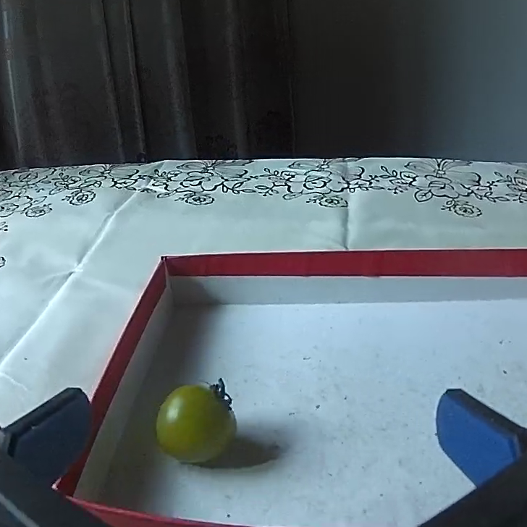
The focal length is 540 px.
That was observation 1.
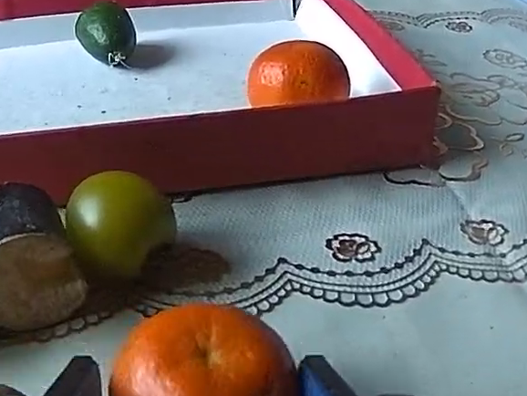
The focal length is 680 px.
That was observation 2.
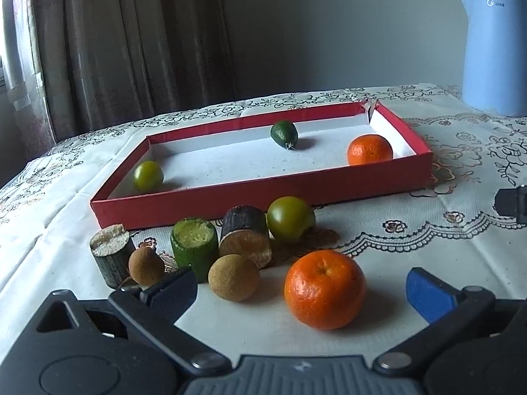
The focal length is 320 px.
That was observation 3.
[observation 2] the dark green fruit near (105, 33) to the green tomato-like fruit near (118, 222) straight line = 17.7 cm
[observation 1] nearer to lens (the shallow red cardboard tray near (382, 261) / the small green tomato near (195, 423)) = The small green tomato
